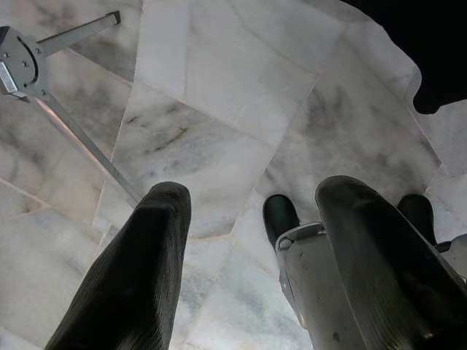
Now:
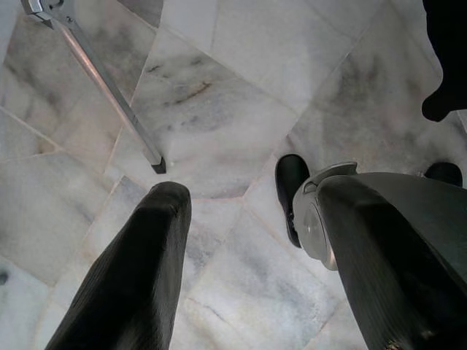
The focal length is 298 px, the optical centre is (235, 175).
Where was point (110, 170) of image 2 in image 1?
[98, 222]
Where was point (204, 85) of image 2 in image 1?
[181, 130]
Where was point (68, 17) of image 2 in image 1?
[42, 91]
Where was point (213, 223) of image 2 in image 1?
[203, 263]
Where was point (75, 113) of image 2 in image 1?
[59, 169]
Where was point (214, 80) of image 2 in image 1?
[190, 125]
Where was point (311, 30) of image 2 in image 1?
[276, 70]
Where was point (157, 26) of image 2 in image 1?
[132, 81]
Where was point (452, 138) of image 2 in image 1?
[421, 155]
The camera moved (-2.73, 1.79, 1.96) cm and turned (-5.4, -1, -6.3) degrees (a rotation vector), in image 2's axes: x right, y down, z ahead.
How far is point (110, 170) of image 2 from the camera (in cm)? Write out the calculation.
Match in image 1: (98, 222)
Lens distortion: small
Corrected for the turn = (98, 222) rotated by (5.4, 1, 6.3) degrees = (103, 179)
Parallax in y = 179 - 170 = 9 px, too small to triangulate
Depth by eye: about 66.5 cm
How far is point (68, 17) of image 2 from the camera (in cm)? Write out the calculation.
Match in image 1: (42, 91)
Lens distortion: small
Corrected for the turn = (42, 91) rotated by (5.4, 1, 6.3) degrees = (55, 40)
Parallax in y = 40 - 17 = 23 px
Pixels from centre = 40 - 175 = -135 px
Depth = (focal length * move down - pixels from centre * move ahead) / parallax = (298 * 1.79 - (-135) * 1.96) / 23 = (533.42 - (-264.6)) / 23 = 798.02 / 23 = 34.7 cm
